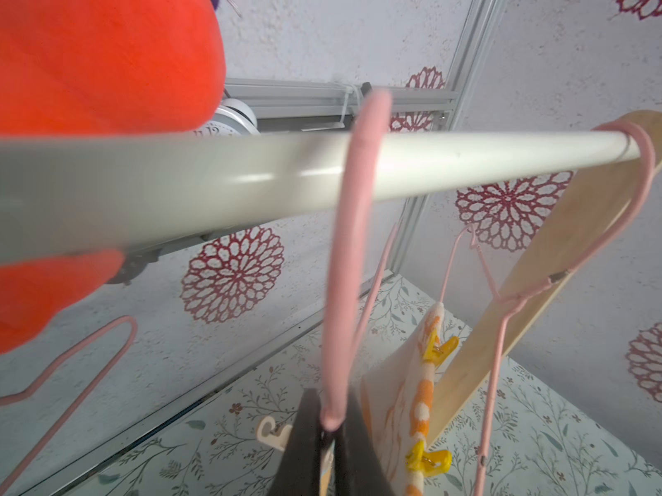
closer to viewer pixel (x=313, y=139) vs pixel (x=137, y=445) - pixel (x=313, y=139)
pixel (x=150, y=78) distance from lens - 14.3 cm
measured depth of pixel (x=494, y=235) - 60.1 cm
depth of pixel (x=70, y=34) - 12.3 cm
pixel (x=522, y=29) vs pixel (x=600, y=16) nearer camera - pixel (x=600, y=16)
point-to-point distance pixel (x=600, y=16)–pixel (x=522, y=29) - 10.0 cm
